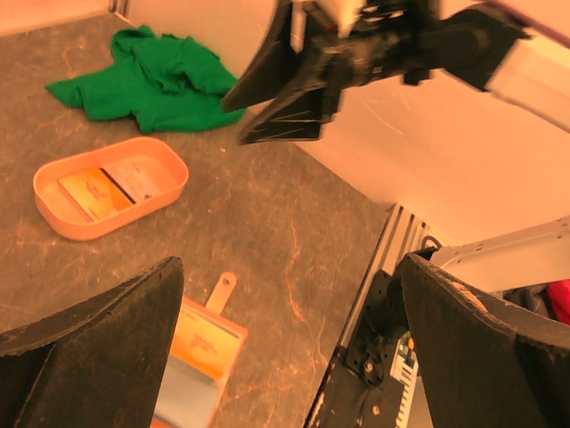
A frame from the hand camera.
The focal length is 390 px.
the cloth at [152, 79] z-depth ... 0.69 m
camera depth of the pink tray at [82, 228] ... 0.45 m
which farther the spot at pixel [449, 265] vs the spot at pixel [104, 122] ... the spot at pixel [104, 122]
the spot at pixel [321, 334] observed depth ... 0.55 m
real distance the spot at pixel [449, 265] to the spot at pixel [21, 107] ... 0.62 m
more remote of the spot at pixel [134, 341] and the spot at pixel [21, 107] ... the spot at pixel [21, 107]
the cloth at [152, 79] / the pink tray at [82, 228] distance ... 0.35 m
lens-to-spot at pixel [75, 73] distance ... 0.64 m
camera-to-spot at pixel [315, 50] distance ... 0.31 m
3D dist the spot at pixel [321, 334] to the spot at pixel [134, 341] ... 0.47 m
